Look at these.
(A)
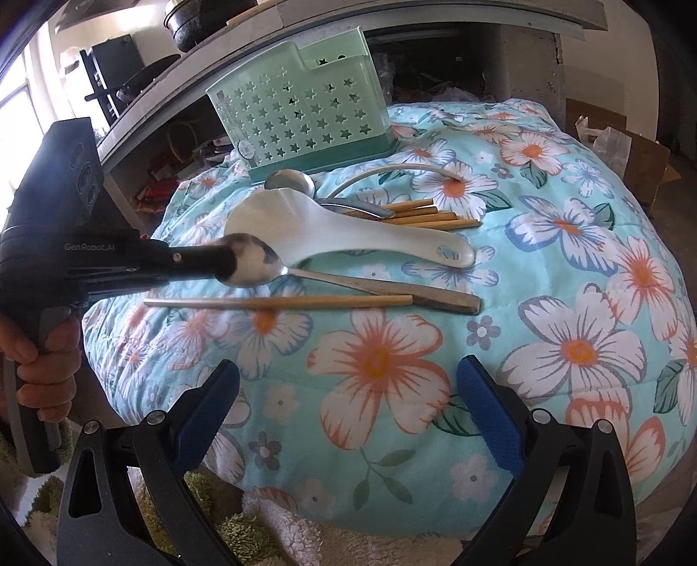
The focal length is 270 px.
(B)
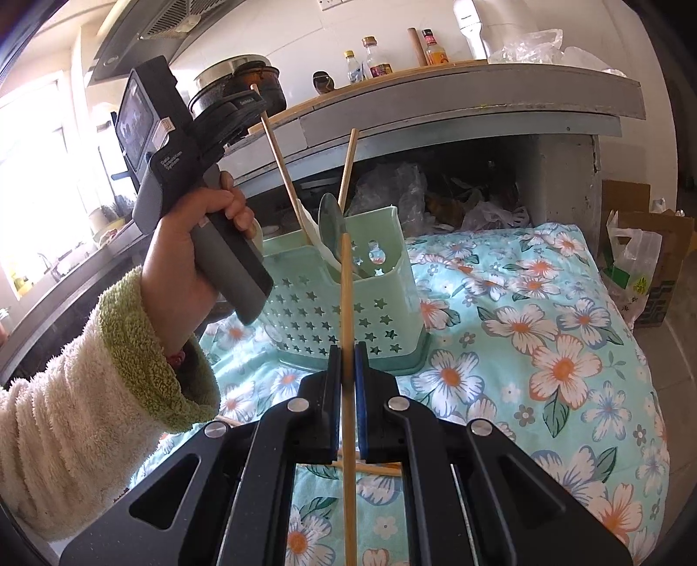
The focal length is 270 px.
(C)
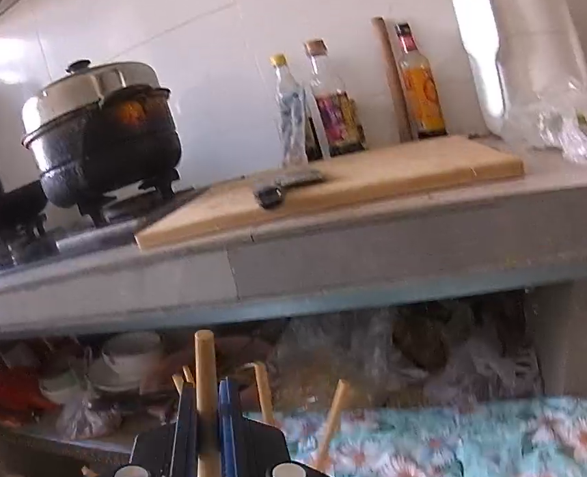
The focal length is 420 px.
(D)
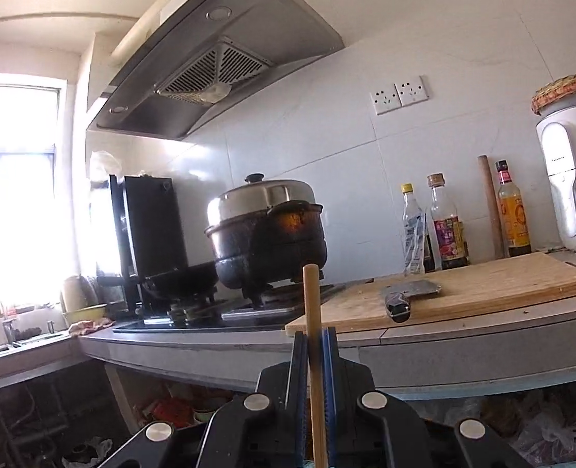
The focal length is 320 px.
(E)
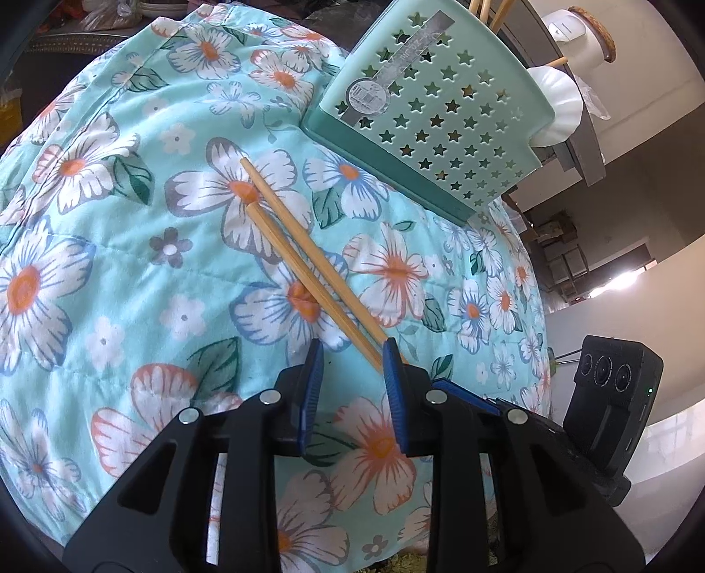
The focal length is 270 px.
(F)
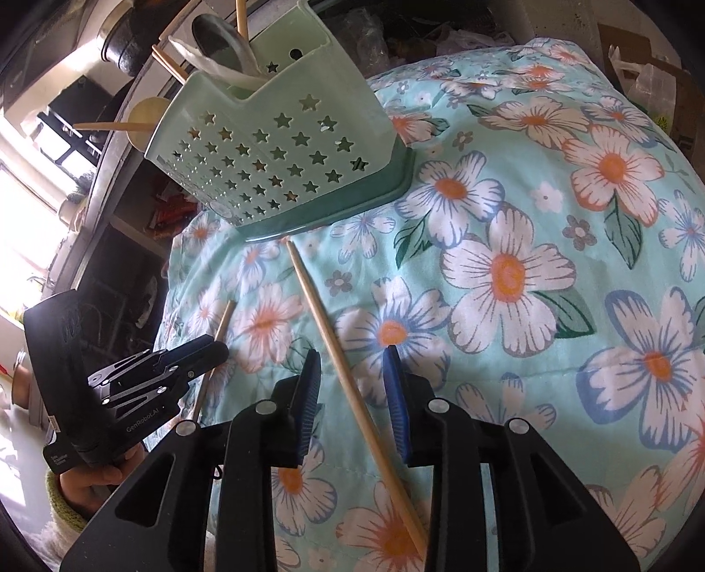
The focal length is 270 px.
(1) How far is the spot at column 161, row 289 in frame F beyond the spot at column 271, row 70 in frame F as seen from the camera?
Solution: Roughly 94.6 cm.
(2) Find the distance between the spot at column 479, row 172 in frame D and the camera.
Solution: I'd estimate 74.5 cm.
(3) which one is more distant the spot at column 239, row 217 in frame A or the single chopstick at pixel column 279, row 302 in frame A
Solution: My answer is the spot at column 239, row 217 in frame A.
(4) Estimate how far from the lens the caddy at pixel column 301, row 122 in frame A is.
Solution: 22.1 cm from the camera.
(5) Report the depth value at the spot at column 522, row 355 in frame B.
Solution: 19.3 cm or so.
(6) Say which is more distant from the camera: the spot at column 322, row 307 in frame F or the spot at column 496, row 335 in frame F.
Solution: That would be the spot at column 322, row 307 in frame F.
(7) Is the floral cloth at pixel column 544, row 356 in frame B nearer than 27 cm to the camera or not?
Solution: Yes
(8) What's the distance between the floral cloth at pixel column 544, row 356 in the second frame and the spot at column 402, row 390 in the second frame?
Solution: Looks like 13.3 cm.
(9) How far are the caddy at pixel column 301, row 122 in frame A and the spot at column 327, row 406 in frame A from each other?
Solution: 24.2 cm
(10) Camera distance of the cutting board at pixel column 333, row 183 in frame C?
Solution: The depth is 45.8 cm.
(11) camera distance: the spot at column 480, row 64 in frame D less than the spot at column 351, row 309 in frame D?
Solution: No
